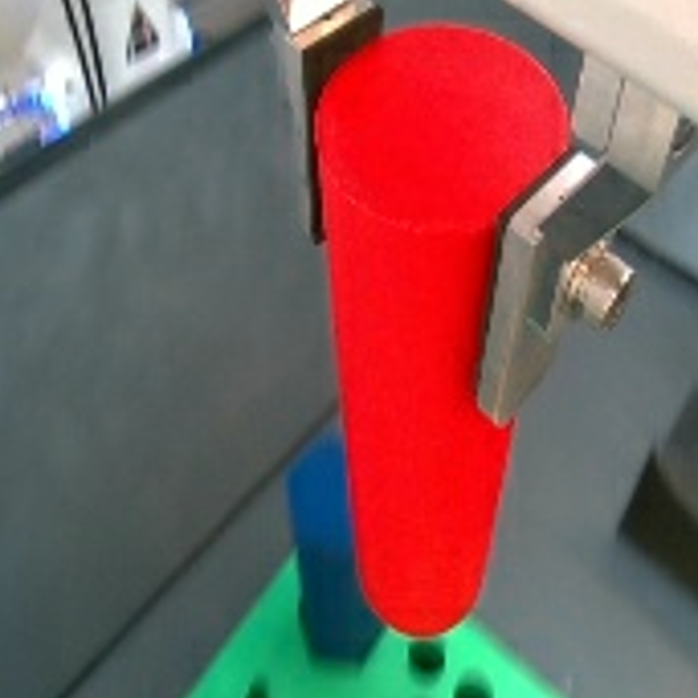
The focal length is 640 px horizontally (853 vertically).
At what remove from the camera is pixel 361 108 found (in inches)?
5.20

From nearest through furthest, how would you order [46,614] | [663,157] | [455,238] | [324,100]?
[663,157] < [455,238] < [324,100] < [46,614]

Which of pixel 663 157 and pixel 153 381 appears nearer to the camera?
pixel 663 157

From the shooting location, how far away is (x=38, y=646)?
390mm

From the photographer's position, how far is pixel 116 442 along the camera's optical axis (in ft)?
1.379

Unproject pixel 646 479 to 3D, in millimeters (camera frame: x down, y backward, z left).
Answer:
(64, -406, -195)

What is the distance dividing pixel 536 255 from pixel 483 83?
0.043 m

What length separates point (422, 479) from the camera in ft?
0.507

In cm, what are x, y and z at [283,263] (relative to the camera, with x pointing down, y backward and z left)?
(-4.8, -49.0, 4.9)

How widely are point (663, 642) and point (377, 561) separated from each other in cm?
31.1

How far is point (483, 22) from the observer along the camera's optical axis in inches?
23.83

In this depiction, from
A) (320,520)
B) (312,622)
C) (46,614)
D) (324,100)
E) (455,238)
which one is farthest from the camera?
(46,614)

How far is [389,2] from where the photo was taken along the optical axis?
0.552m

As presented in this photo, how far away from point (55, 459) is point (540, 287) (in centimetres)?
37.0

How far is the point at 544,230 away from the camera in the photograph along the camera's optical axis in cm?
10.3

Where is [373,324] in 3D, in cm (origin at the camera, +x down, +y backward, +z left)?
(-0.4, -13.1, -0.5)

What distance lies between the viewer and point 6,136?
0.606m

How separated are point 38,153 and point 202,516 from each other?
0.675 feet

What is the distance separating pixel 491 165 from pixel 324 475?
0.195 metres

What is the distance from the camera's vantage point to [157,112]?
44.8 centimetres

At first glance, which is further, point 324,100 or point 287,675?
point 287,675

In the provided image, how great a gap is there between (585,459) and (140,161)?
360mm

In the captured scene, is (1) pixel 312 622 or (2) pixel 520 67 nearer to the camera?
(2) pixel 520 67
